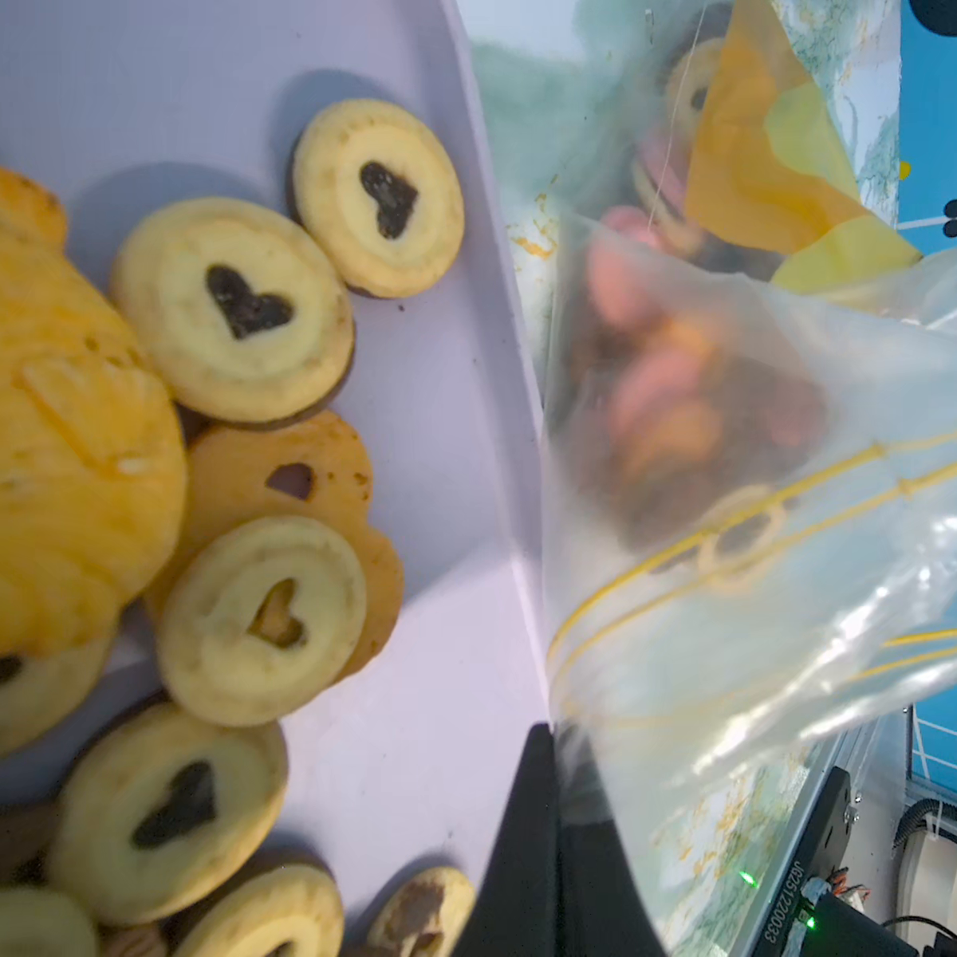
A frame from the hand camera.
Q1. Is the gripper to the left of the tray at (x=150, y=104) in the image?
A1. no

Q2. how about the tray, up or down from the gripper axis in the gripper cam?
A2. Up, as the camera sees it.

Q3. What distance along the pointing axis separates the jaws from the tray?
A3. Approximately 0.027 m.

